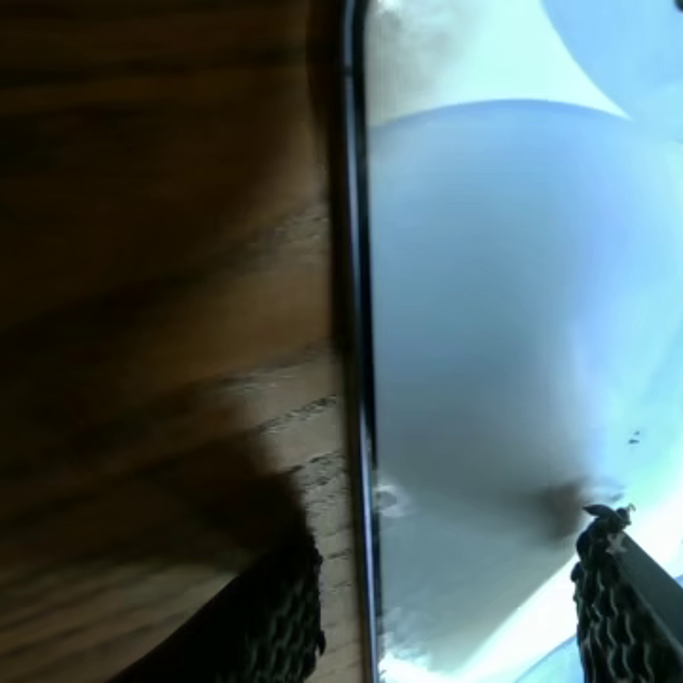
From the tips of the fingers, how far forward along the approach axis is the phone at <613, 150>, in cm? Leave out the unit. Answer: 0.5
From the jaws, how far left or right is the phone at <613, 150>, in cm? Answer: right by 2.3
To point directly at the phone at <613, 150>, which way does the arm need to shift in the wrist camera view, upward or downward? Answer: up
